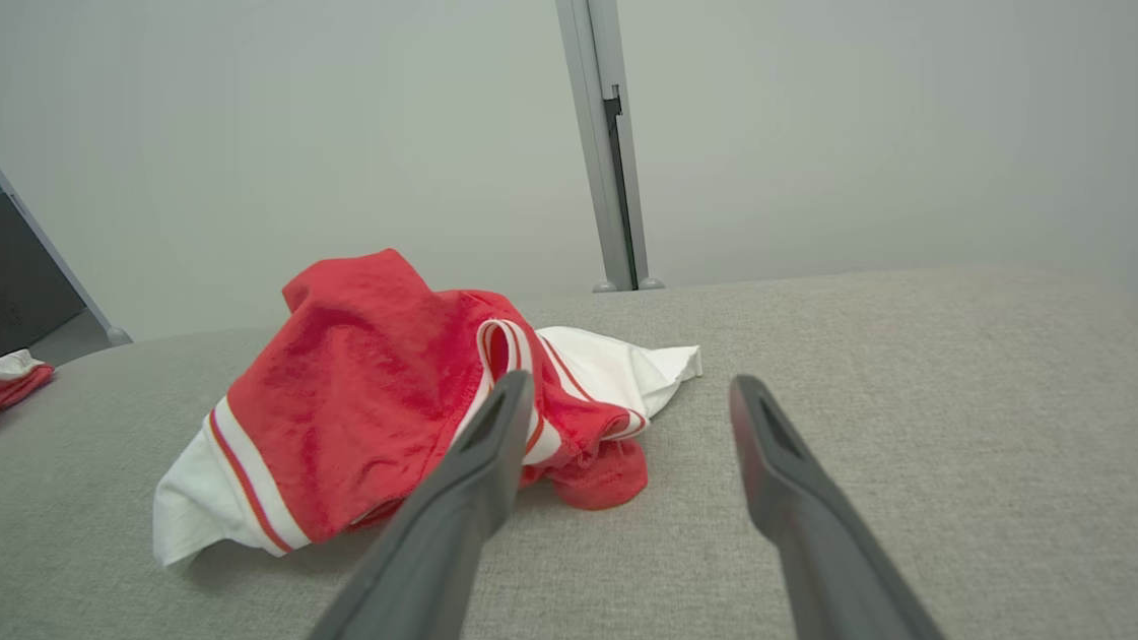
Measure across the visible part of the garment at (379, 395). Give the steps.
Physical size ~ 23.4 cm
Edge pixels: (203, 421), (697, 349)
Size in pixels = sqrt((697 - 203)**2 + (421 - 349)**2) = 499 px
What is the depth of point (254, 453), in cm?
19.1
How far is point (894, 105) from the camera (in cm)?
57.2
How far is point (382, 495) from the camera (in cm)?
19.0
